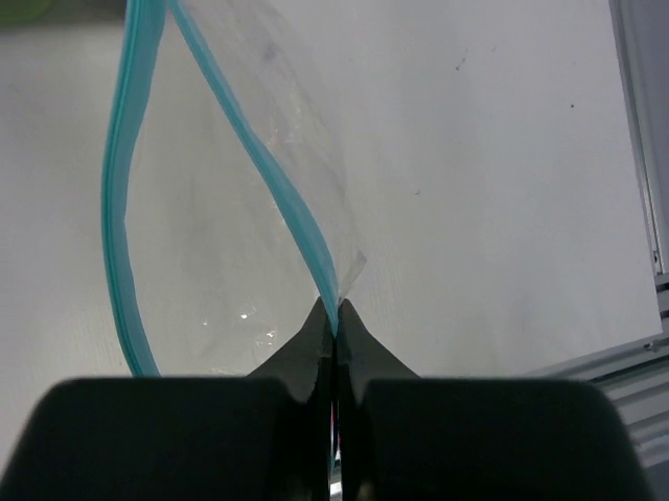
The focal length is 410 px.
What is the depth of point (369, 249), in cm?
35.4
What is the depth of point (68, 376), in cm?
30.7
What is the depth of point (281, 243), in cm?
33.8
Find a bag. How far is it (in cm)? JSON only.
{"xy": [228, 218], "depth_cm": 32.9}
